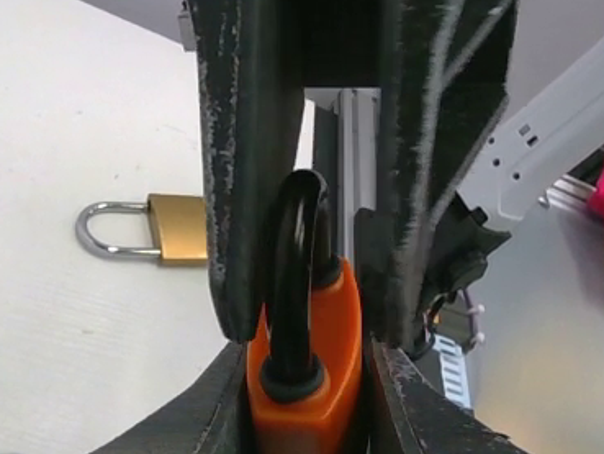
**Guess how far the orange padlock at (x=305, y=430) is from the lens. Answer in centimeters. Use a full sentence.**
The orange padlock at (x=305, y=430) appears at a camera distance of 10.4 centimeters.

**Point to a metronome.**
I can't see the metronome here.

**Where along the depth axis is pixel (x=496, y=15), counting from the camera? Answer in centimeters. Use a full sentence.**
Pixel (x=496, y=15) sits 13.0 centimeters from the camera.

